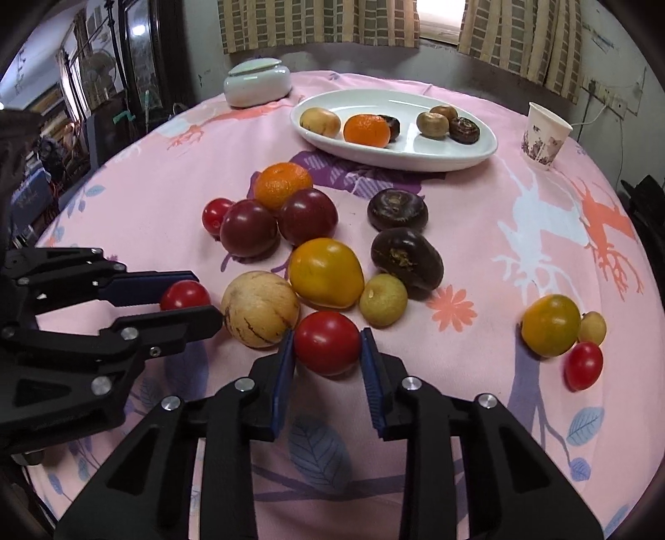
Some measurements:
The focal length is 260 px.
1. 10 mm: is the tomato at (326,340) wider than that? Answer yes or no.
yes
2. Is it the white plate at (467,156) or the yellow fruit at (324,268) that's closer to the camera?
yellow fruit
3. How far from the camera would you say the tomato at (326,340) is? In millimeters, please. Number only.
107
